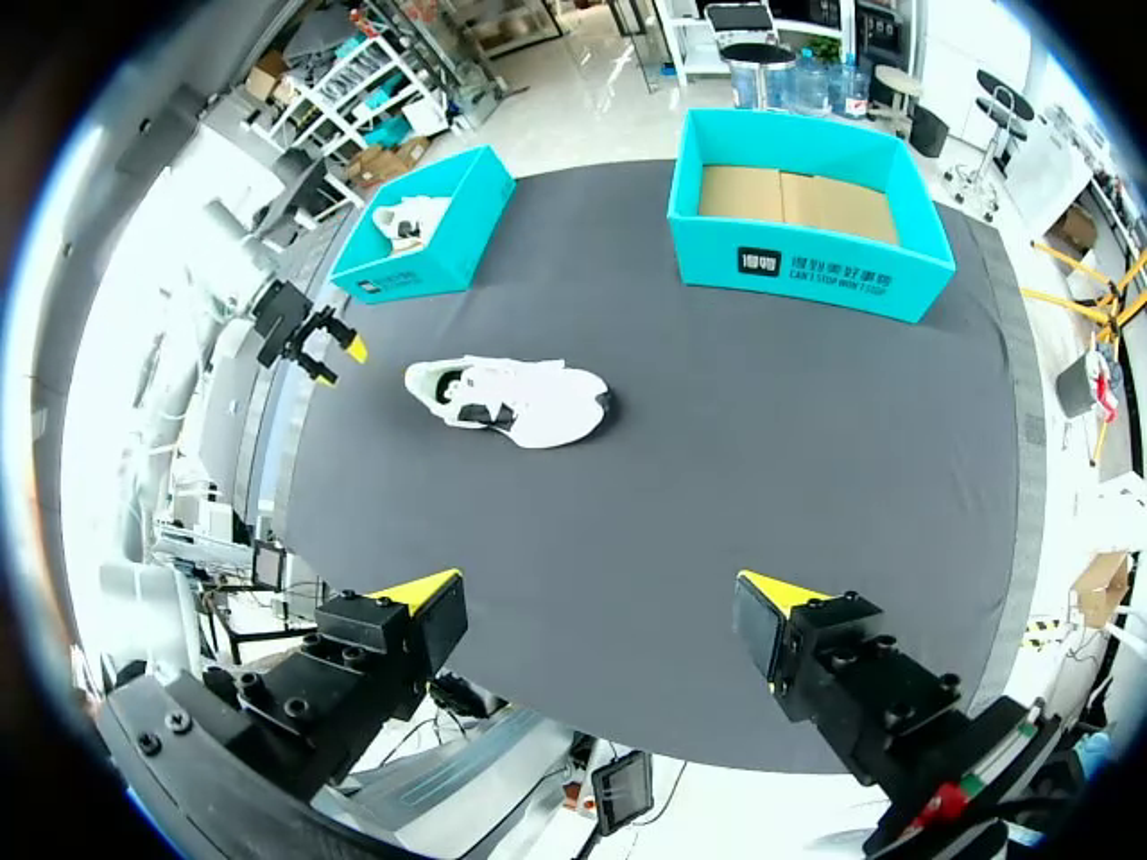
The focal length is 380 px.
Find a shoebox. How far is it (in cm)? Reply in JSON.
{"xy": [802, 206], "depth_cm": 47.1}
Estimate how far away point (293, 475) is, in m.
0.74
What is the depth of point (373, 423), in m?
0.65
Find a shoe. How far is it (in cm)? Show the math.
Position in the image: (547, 404)
Opposite edges: (505, 435), (509, 361)
Size in the image = √((509 - 505)² + (435 - 361)²) = 74 px
Actual size ≈ 9.9 cm
Depth = focal length · actual size / size in the image = 380 · 9.9 / 74 = 50.8 cm
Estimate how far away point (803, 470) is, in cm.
41.0
